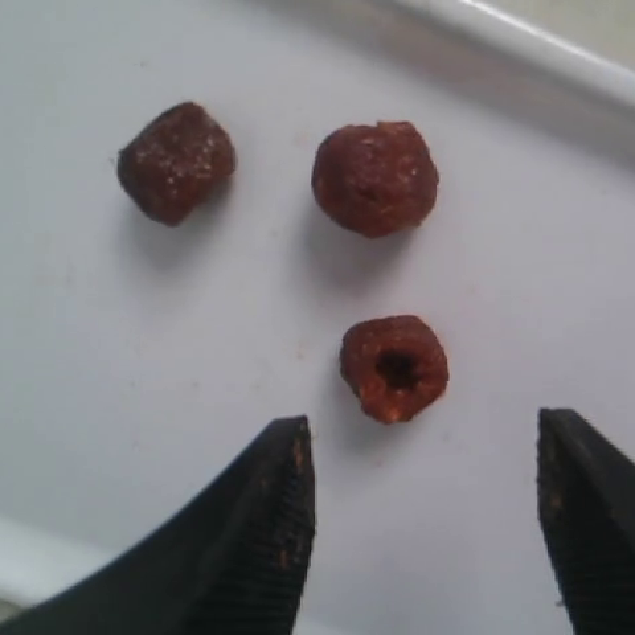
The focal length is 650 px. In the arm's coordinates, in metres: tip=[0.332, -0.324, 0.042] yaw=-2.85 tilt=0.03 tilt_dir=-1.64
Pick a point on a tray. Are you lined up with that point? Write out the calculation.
Tray: at (622, 258)
Spot straight below the gripper: (417, 370)
Error right in the image: about 0.052 m
Error up in the image: about 0.023 m
Image right, in the arm's axes = (cos(yaw), sin(yaw)) = (cos(-2.85), sin(-2.85)) = (-0.958, -0.287)
Image up, in the arm's axes = (-sin(yaw), cos(yaw)) = (0.287, -0.958)
Move = error right * image right + error up * image up = 0.052 * (-0.958, -0.287) + 0.023 * (0.287, -0.958) = (-0.043, -0.037) m
Goal = tip + move = (0.332, -0.324) + (-0.043, -0.037) = (0.289, -0.361) m
Length of the move = sqrt((-0.043)^2 + (-0.037)^2) = 0.057 m
Lined up (within 0.02 m)? 0.057 >= 0.02, so no
